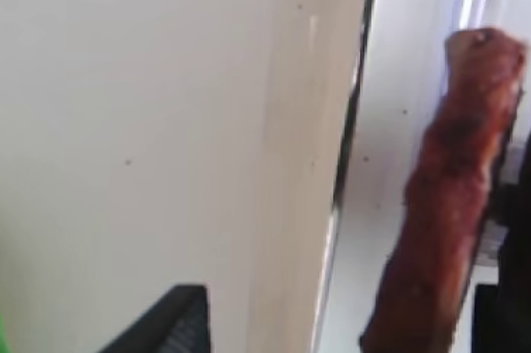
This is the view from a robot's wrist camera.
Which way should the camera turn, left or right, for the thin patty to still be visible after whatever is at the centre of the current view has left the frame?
right
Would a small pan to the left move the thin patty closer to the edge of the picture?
yes
